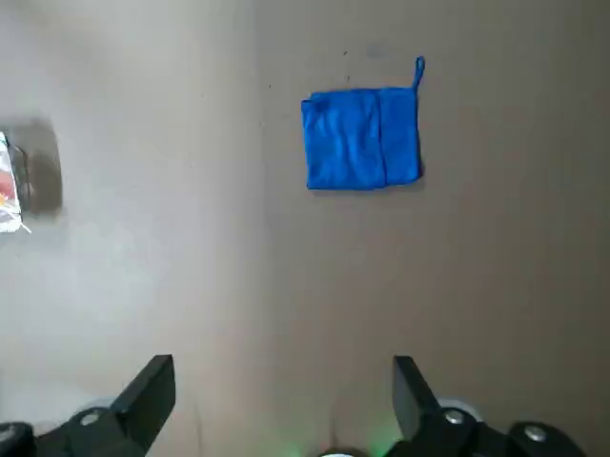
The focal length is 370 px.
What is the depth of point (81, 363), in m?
0.637
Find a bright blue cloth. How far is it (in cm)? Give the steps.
Position in the image: (360, 137)
Edge pixels: (304, 129), (417, 121)
Size in the image = sqrt((417 - 304)**2 + (129 - 121)**2) = 113 px
True size ~ 17.1 cm
Distance from the camera = focal length * true size / size in the image = 370 * 17.1 / 113 = 56.0 cm
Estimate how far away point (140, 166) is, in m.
0.579
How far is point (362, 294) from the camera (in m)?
0.603
